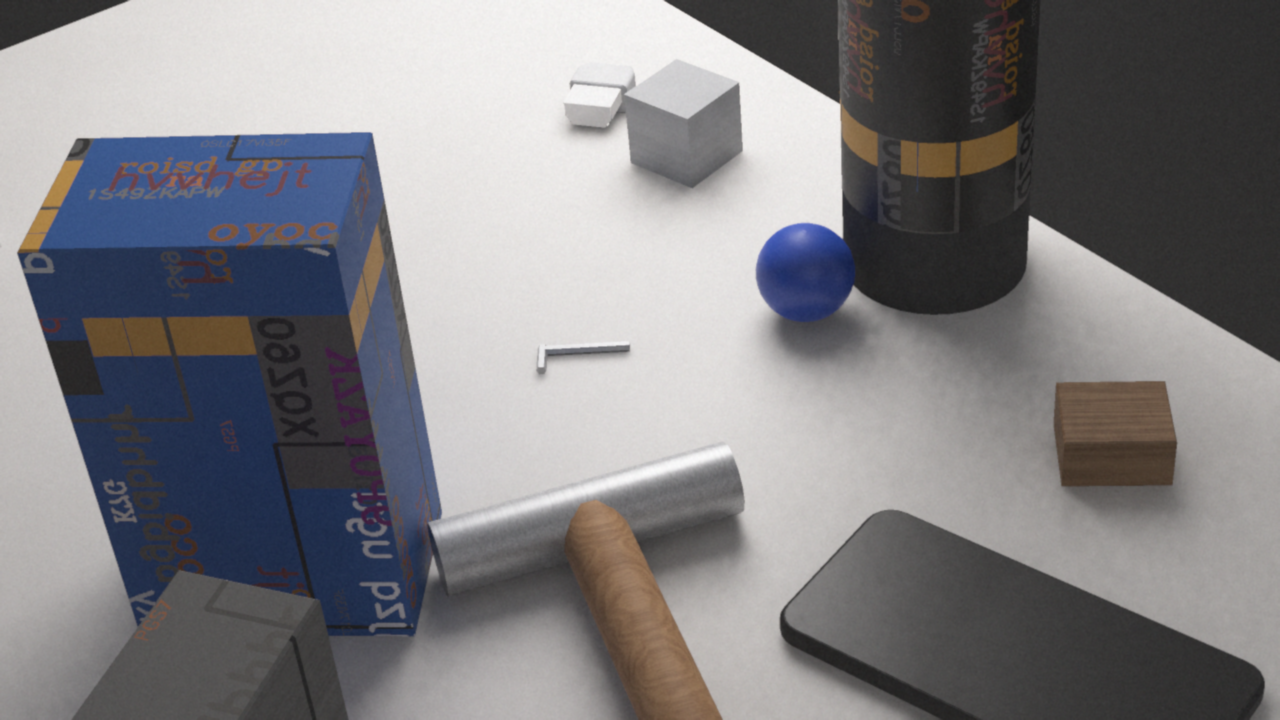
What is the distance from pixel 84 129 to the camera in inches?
39.57

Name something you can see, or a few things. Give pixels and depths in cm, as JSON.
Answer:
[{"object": "hammer", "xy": [606, 561], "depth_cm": 71.2}, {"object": "block", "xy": [1114, 433], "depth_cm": 74.8}]

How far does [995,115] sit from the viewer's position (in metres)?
0.790

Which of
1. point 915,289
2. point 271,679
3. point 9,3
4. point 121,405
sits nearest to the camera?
point 271,679

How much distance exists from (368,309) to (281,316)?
3.3 centimetres

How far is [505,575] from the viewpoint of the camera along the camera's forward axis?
73.3cm

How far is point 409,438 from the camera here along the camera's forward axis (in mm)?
719

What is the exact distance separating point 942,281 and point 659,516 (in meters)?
0.170

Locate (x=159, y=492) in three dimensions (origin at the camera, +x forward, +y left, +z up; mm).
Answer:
(691, 158, -44)

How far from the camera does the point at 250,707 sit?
1.542 ft

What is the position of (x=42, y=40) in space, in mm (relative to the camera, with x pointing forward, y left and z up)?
(1076, 307, 164)

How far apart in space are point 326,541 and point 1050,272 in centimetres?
33.1

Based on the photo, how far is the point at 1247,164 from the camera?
2.058m

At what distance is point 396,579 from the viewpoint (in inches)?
27.87

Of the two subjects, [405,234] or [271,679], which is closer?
[271,679]

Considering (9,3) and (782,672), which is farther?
(9,3)

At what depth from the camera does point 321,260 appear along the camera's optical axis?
2.050 ft

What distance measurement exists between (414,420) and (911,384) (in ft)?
0.662
